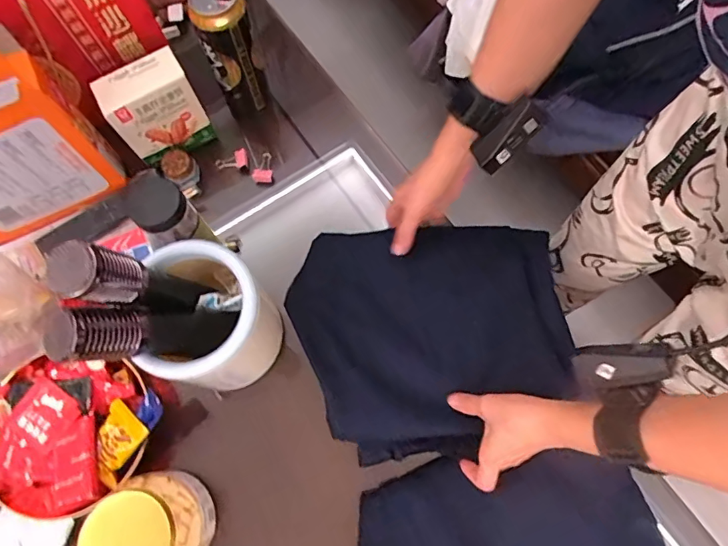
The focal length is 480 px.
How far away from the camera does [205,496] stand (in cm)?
49.6

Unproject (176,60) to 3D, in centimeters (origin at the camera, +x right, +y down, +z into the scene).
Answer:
(-21.4, -24.1, 54.4)

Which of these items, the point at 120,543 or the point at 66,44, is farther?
the point at 66,44

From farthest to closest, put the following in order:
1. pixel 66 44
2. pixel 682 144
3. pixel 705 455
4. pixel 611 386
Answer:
pixel 66 44 → pixel 682 144 → pixel 611 386 → pixel 705 455

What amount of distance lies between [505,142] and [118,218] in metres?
0.470

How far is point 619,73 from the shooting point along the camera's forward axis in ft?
2.536

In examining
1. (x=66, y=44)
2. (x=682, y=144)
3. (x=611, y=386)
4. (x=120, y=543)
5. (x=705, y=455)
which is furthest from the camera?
(x=66, y=44)

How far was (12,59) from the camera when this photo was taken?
1.444ft

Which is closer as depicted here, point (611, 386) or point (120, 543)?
point (611, 386)

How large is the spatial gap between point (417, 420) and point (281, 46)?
0.485 meters

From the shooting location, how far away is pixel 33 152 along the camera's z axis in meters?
0.511

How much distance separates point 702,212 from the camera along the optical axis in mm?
519

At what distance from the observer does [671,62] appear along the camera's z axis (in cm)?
74.4

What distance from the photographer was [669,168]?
0.508 meters

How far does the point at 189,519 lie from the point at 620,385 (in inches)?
16.27

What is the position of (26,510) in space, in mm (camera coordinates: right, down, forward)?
(-347, 244, 493)

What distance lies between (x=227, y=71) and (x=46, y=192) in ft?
0.850

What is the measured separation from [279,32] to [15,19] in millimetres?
276

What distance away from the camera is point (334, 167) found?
2.852 m

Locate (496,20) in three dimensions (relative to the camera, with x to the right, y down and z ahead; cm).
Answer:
(11.4, -21.7, 41.1)

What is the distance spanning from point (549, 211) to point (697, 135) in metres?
0.427

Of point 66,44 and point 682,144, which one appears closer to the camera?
point 682,144

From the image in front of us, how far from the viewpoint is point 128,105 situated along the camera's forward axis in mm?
532
